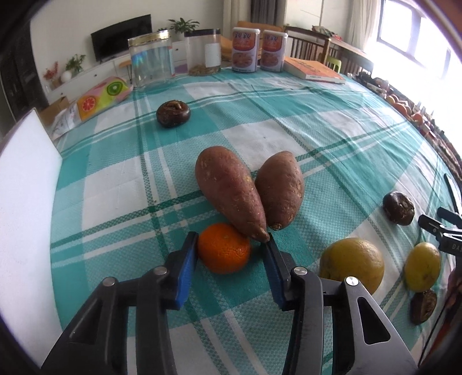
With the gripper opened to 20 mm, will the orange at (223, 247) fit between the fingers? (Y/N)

N

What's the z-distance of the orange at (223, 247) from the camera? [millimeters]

101

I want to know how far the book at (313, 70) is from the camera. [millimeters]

379

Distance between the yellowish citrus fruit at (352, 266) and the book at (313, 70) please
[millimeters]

518

